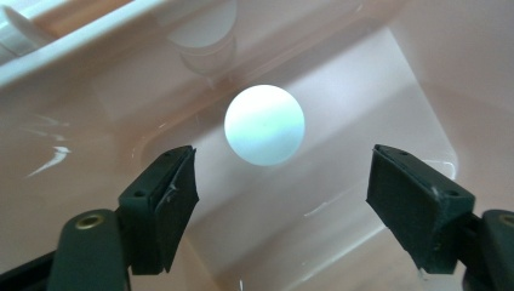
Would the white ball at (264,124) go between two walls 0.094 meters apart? Yes.
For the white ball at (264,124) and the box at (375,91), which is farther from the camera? box
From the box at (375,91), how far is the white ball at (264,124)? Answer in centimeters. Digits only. 10.7
